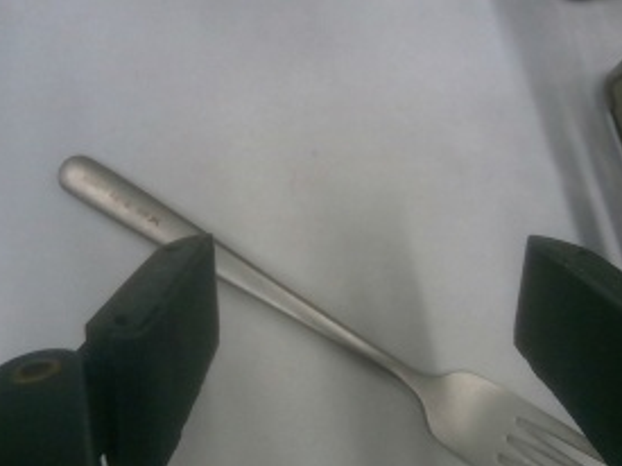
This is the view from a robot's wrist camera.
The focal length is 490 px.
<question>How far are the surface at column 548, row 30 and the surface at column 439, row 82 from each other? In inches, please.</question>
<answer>My estimate is 1.7 in.</answer>
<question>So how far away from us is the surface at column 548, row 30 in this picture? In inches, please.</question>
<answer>Maybe 6.6 in.</answer>
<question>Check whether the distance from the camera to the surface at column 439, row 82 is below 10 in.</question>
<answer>yes</answer>
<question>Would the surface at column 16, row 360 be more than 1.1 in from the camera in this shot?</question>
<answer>yes</answer>
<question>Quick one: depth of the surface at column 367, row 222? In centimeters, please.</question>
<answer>The depth is 15.6 cm.</answer>
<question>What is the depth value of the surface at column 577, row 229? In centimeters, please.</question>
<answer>15.4 cm, roughly.</answer>
